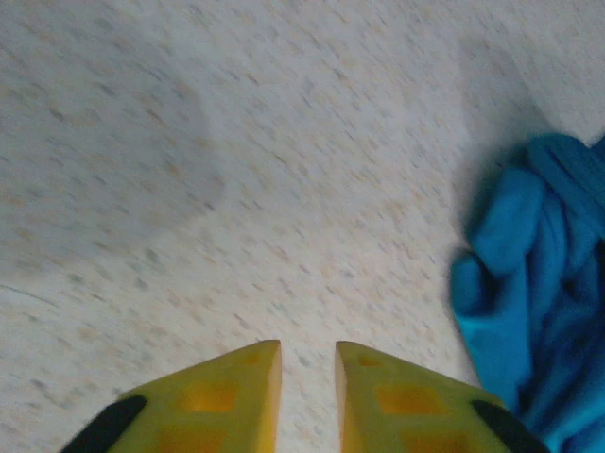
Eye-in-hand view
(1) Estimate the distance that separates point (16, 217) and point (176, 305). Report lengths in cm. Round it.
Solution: 6 cm
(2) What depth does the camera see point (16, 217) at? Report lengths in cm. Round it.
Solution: 13 cm
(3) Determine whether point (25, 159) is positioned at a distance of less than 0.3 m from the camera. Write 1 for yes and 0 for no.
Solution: 1
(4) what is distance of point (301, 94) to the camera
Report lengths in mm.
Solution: 169 mm
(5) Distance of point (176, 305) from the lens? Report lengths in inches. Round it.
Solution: 6 in
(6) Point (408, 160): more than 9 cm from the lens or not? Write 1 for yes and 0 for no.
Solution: 1
